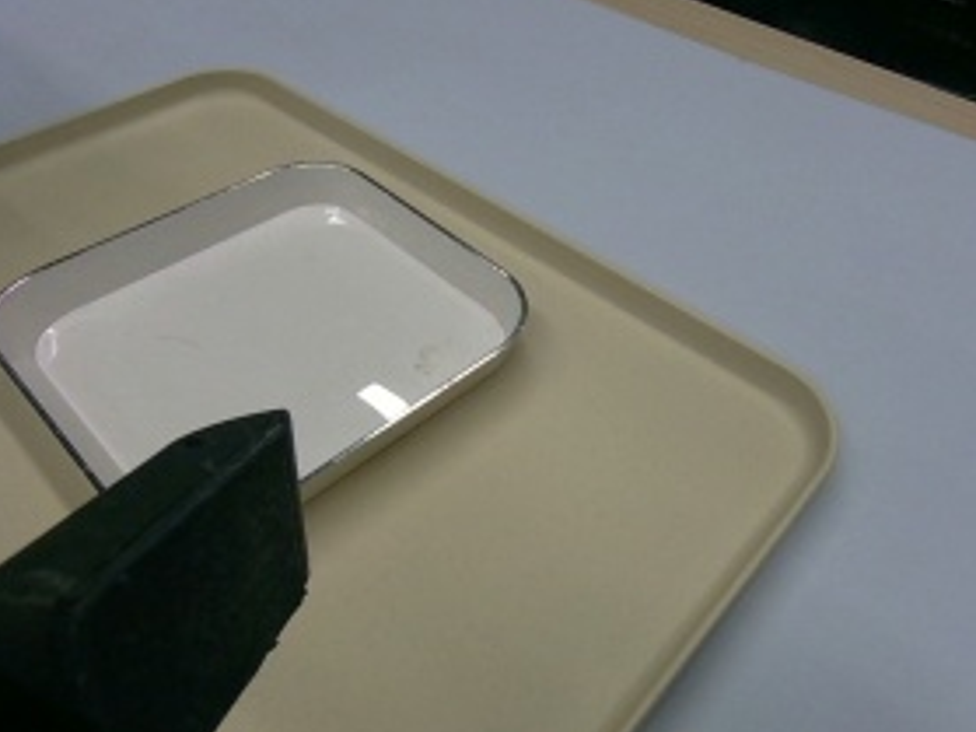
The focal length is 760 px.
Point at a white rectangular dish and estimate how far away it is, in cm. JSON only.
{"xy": [292, 299], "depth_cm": 30.2}
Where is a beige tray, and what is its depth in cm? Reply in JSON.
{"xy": [540, 544], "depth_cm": 23.6}
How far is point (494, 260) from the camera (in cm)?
32.4
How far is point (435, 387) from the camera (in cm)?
27.6
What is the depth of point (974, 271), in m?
0.342
